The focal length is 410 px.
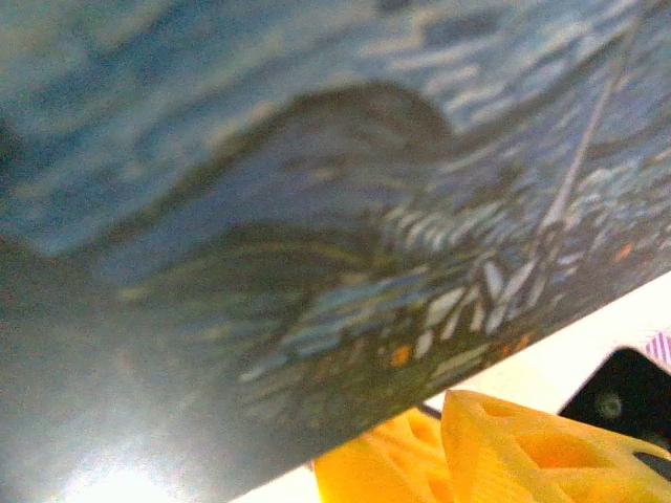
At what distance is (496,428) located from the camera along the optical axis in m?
0.070

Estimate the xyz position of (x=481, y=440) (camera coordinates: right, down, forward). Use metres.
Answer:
(0.026, 0.032, 0.069)

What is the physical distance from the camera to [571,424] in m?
0.071

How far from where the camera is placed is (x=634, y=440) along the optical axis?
65mm

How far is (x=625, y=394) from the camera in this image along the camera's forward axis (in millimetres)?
134

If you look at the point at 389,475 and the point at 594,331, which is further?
the point at 594,331

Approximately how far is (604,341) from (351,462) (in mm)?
423

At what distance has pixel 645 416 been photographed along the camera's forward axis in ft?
0.423

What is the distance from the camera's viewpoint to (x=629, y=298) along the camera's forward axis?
0.368 metres

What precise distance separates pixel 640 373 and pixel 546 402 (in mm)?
380

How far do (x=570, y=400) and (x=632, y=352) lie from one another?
0.087 feet

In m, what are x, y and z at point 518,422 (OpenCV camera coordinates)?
(0.033, 0.030, 0.072)

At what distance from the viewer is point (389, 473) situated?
0.096 meters

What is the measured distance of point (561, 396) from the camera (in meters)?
0.476
